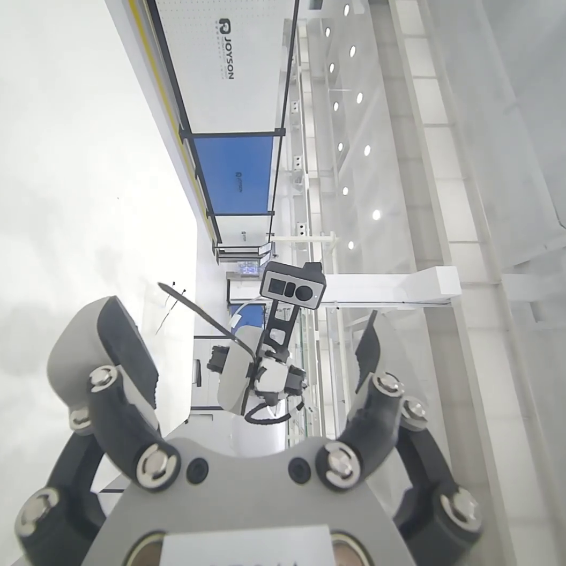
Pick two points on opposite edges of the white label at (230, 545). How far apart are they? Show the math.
True span: about 3.3 cm
Edge pixels: (163, 545), (331, 545)
Span in pixels = 331 - 163 = 168 px
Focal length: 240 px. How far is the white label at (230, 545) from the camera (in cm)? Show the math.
Distance from the camera = focal length * true span / span in pixels = 240 * 3.3 / 168 = 4.7 cm
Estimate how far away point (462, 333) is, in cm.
262.4
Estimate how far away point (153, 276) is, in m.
0.451
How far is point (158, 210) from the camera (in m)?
0.477
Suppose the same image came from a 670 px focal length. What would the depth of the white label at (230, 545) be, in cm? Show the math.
Distance from the camera = focal length * true span / span in pixels = 670 * 3.3 / 168 = 13.2 cm
